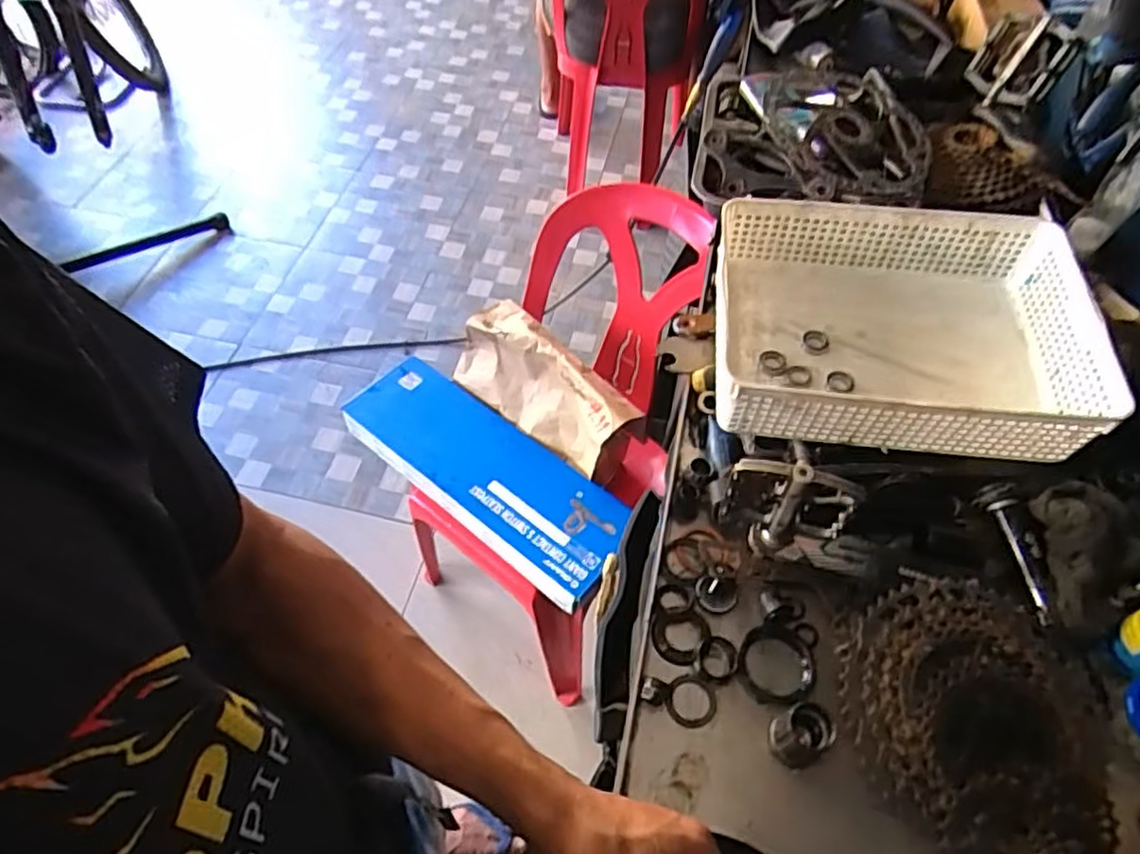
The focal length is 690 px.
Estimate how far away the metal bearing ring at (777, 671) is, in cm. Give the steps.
Opposite edges: (778, 625), (778, 705)
True span ≈ 6.5 cm
Span in pixels = 705 - 625 = 80 px
Depth = focal length · true span / span in pixels = 690 · 6.5 / 80 = 56.1 cm
